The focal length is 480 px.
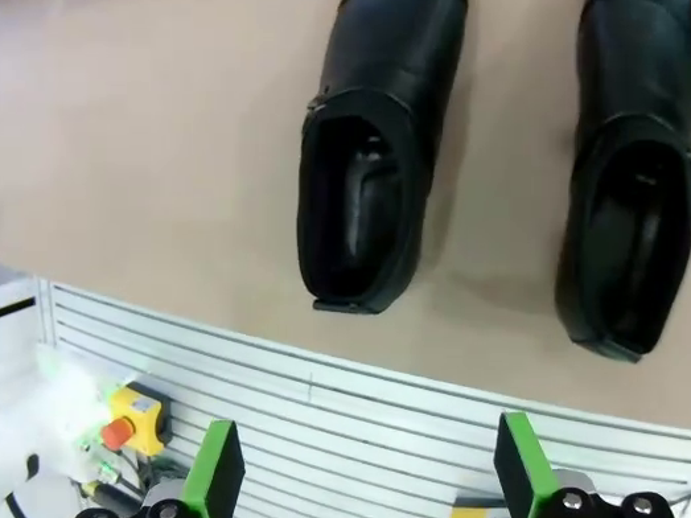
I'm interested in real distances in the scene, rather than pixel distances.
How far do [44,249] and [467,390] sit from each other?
0.50 metres

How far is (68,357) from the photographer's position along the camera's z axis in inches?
27.61

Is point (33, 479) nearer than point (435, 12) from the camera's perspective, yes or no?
No

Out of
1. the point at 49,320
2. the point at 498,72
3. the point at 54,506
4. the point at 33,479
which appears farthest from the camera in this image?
the point at 54,506

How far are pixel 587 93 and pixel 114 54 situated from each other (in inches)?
15.70

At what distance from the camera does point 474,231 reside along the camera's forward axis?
0.32 metres

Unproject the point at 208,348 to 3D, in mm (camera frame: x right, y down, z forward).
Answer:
(-178, 113, 595)

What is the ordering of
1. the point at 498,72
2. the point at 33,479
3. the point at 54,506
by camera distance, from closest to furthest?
the point at 498,72 → the point at 33,479 → the point at 54,506

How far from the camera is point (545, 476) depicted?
0.324 ft

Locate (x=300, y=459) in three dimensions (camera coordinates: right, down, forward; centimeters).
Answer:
(-6.0, 25.8, 58.2)

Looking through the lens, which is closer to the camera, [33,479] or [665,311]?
[665,311]

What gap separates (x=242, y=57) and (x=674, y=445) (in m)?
0.57

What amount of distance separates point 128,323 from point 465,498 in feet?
1.68

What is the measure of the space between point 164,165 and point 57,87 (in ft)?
0.60

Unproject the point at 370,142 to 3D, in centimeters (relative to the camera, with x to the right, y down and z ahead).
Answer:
(1.4, -6.9, 27.5)

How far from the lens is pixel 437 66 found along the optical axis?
25.5cm

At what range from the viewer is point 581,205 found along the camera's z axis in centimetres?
21.8

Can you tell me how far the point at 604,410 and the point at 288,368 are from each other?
0.36 m

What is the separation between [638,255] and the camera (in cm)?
21.8

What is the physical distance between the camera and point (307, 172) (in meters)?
0.26

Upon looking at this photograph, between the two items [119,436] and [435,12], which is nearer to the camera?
[435,12]

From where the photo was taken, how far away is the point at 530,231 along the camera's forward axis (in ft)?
1.00

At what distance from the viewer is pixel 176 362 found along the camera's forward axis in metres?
0.62
